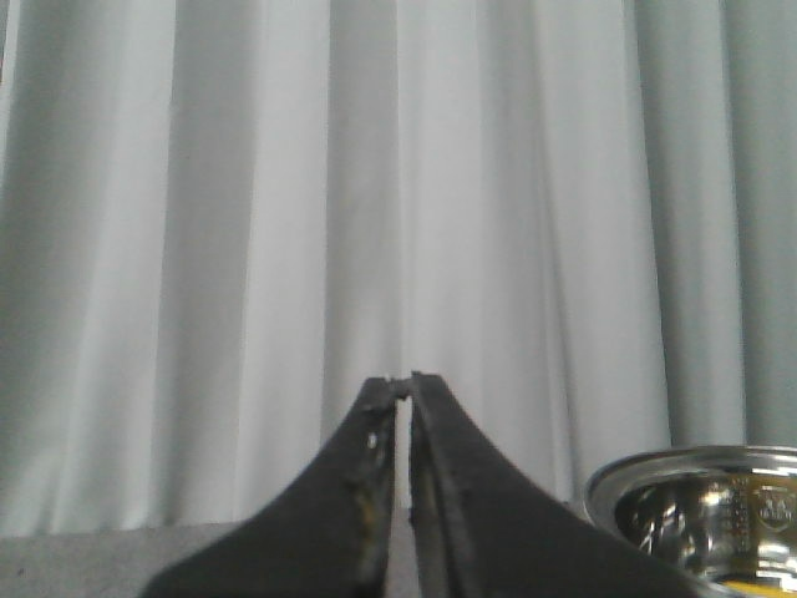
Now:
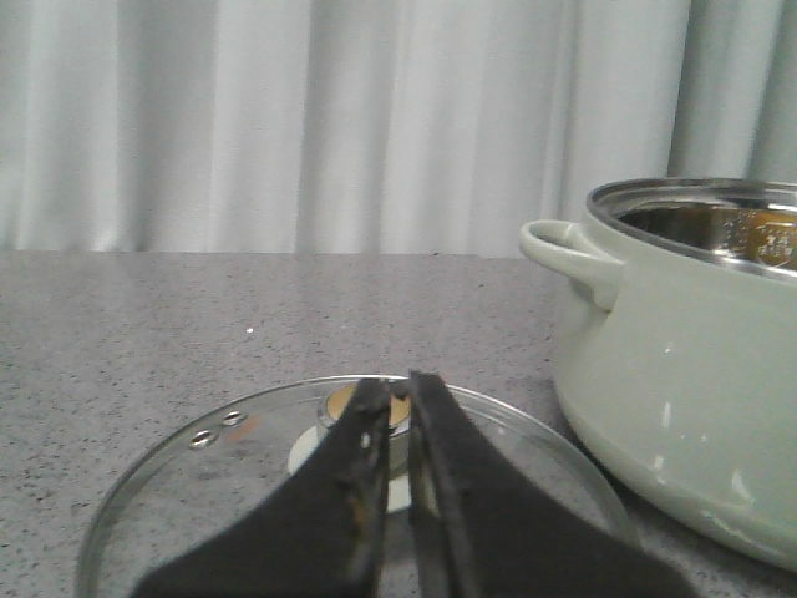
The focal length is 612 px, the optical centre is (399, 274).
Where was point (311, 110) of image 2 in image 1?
[329, 377]
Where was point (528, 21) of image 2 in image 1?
[514, 289]
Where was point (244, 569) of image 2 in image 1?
on the gripper
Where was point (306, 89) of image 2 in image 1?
[324, 359]
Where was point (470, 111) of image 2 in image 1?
[472, 366]
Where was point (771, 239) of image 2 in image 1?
[770, 503]
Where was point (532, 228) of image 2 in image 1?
hidden
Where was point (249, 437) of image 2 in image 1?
out of view
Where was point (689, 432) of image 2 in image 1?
out of view
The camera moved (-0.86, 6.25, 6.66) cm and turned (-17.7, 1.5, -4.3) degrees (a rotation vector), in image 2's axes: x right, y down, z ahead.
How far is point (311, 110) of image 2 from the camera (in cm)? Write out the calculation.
In image 1: (329, 377)
Lens distortion: small
With the camera's turn undone = (329, 377) rotated by (17.7, -1.5, 4.3) degrees = (312, 180)
Disparity in y = 180 - 110 = 70 px
Pixels from centre = 180 - 274 = -94 px
Depth = (focal length * move down - pixels from centre * move ahead) / disparity = (612 * 6.25 - (-94) * 6.66) / 70 = (3825 - (-626.04)) / 70 = 4451.04 / 70 = 63.6 cm
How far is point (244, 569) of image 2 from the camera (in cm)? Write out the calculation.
In image 1: it moves with the camera, so can't triangulate
Depth ≈ 5.5 cm
